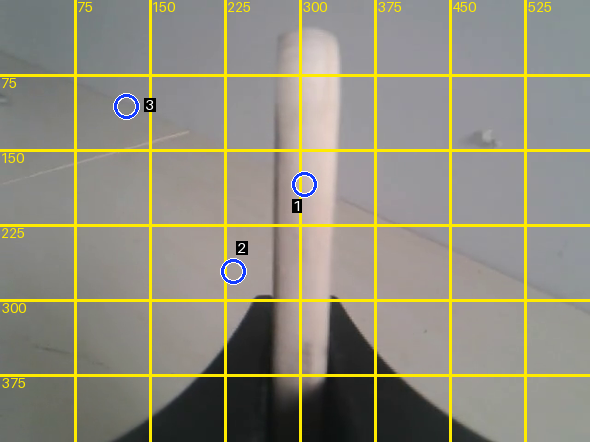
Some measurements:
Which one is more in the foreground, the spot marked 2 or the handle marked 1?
the handle marked 1
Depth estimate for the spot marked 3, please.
about 90.0 centimeters
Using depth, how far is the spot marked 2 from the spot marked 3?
about 58.8 centimeters
